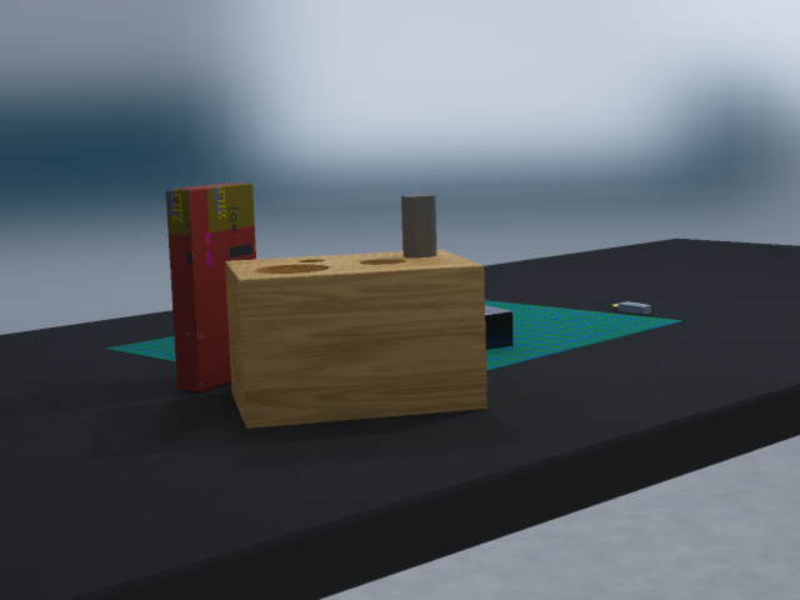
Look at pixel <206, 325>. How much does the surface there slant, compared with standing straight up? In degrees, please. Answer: 0
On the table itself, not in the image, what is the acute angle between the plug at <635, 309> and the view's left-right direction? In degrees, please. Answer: 53
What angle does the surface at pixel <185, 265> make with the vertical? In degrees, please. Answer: 0
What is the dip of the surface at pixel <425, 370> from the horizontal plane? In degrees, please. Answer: 90
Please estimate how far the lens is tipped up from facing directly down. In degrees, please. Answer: 82
